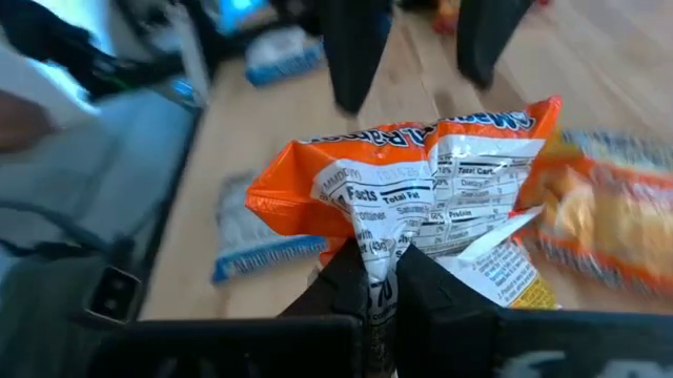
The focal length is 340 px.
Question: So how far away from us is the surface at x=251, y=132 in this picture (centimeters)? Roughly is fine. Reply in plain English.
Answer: The surface at x=251, y=132 is at a depth of 45 centimetres.

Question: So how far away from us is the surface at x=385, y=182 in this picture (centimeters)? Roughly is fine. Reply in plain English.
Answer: The surface at x=385, y=182 is at a depth of 10 centimetres.

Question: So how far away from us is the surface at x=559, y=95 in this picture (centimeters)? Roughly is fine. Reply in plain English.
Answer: The surface at x=559, y=95 is at a depth of 34 centimetres.

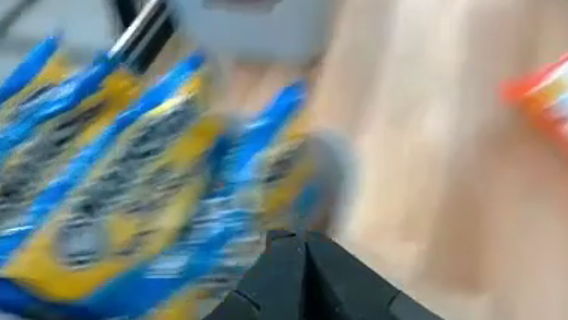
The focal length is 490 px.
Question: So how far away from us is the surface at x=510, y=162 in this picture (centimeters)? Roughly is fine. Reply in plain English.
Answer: The surface at x=510, y=162 is at a depth of 33 centimetres.

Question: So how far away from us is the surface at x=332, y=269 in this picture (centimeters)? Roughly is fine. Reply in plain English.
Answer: The surface at x=332, y=269 is at a depth of 8 centimetres.

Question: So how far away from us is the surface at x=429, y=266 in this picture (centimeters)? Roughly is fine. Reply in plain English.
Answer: The surface at x=429, y=266 is at a depth of 28 centimetres.

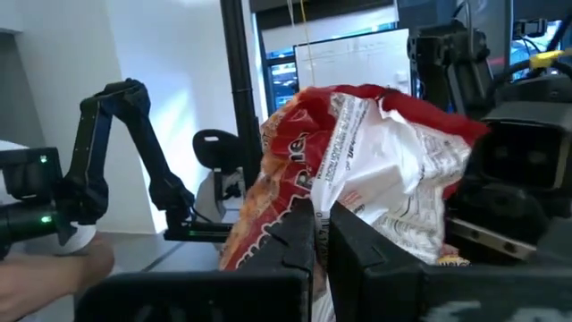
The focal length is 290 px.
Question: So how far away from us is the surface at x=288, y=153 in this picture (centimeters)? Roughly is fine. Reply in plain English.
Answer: The surface at x=288, y=153 is at a depth of 12 centimetres.

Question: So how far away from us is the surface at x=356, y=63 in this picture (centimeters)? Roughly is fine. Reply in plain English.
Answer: The surface at x=356, y=63 is at a depth of 299 centimetres.

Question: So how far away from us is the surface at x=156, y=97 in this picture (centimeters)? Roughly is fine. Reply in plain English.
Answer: The surface at x=156, y=97 is at a depth of 293 centimetres.

